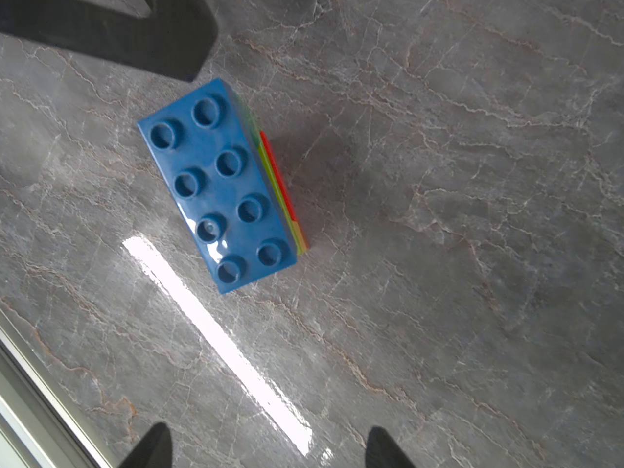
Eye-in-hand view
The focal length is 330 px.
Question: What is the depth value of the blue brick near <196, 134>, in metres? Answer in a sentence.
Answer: Looking through the camera, the blue brick near <196, 134> is about 0.106 m away.

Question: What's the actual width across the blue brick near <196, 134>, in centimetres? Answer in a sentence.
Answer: To fit around the blue brick near <196, 134>, the fingers should spread 3.1 cm.

